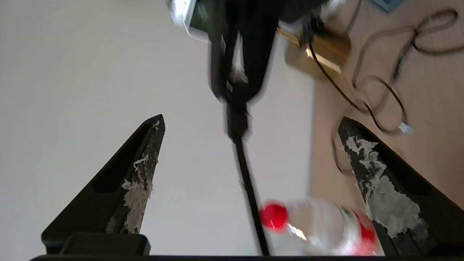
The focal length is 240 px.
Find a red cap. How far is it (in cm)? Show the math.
Location: (273, 212)
Opposite edges: (273, 202), (273, 230)
Size in pixels = 230 - 202 = 28 px
True size: about 3.1 cm
Distance = focal length * true size / size in pixels = 240 * 3.1 / 28 = 26.6 cm
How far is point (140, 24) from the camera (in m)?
0.50
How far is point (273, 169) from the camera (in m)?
0.52
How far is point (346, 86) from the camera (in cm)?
52.7
